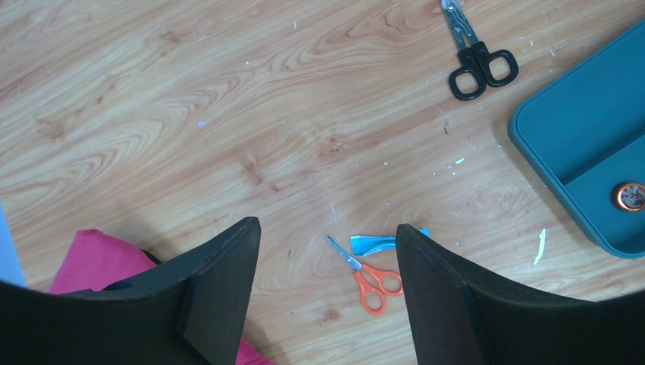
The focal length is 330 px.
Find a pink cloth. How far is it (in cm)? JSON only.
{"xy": [103, 260], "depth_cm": 31.4}
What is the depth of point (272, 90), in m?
0.347
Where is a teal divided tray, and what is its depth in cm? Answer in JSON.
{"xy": [576, 127], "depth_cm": 29.6}
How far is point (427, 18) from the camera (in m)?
0.321
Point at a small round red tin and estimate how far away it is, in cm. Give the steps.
Position in the image: (630, 192)
Opposite edges: (629, 182), (629, 211)
Size in pixels = 211 - 182 = 29 px
Physical size ~ 2.5 cm
Depth = focal length * physical size / size in pixels = 330 * 2.5 / 29 = 28.4 cm
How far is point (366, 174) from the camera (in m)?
0.329
